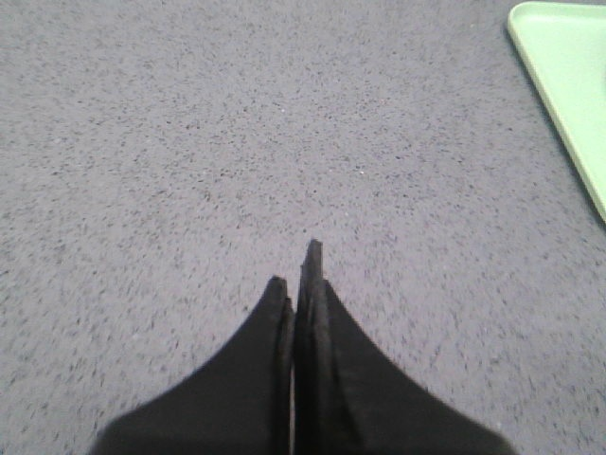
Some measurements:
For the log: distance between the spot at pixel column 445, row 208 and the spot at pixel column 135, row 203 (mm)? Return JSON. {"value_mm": 197}
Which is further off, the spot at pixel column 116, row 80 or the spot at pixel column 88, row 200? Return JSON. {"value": "spot at pixel column 116, row 80"}
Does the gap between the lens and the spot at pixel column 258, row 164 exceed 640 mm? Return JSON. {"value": false}
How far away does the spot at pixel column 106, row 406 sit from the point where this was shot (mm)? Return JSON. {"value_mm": 218}
